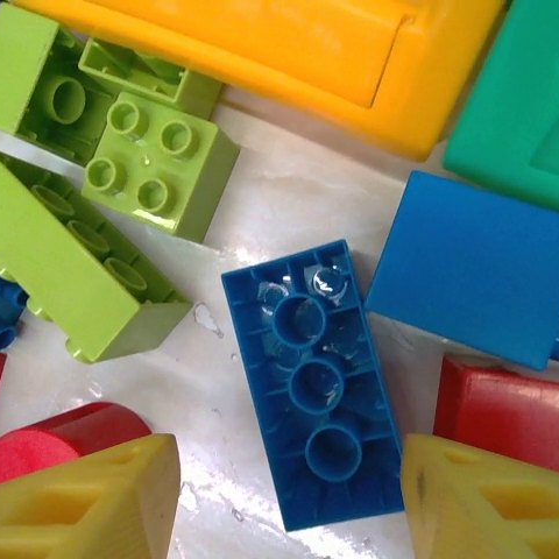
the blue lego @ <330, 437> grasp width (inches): 1.3
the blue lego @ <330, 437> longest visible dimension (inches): 2.6
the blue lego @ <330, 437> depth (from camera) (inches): 4.6
